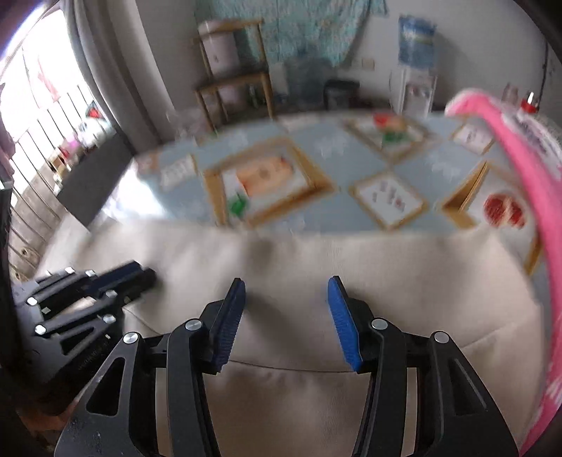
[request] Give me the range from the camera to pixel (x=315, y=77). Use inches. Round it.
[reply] 47 inches.
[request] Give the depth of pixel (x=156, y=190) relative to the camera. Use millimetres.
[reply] 287 millimetres.
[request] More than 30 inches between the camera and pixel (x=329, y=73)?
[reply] Yes.
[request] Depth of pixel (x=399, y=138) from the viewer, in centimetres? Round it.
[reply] 27 centimetres.
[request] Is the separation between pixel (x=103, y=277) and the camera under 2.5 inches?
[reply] No.
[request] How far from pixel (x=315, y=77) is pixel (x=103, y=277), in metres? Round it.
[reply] 1.57 metres.
